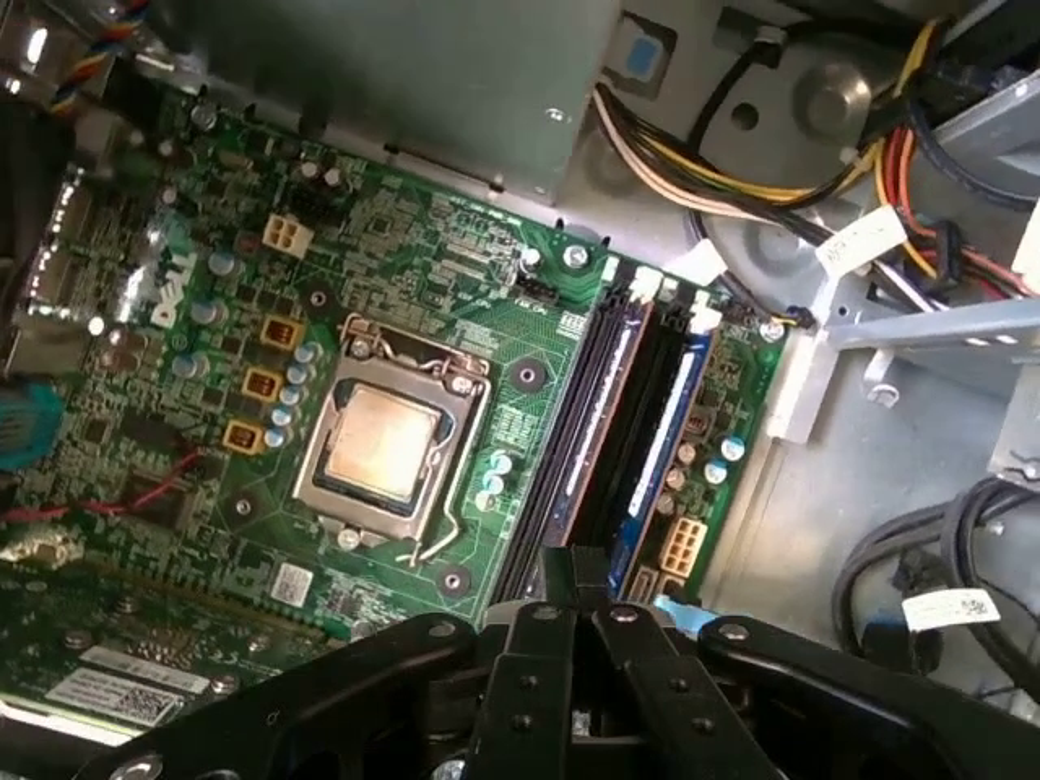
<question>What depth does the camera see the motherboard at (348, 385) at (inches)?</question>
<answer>About 8.4in.</answer>
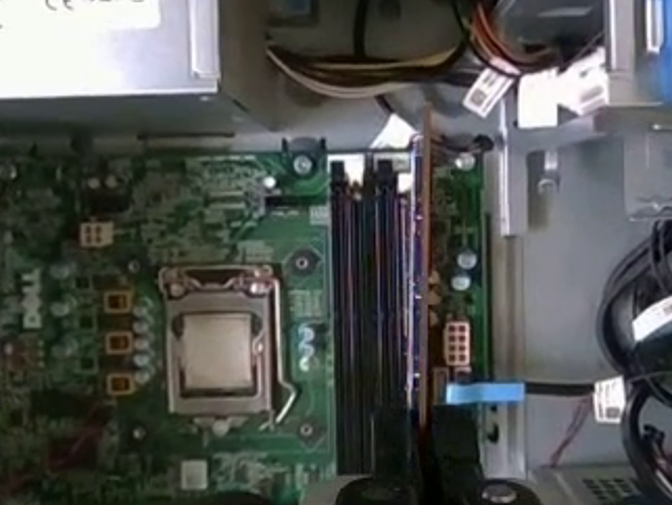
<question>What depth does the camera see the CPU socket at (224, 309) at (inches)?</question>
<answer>About 14.3in.</answer>
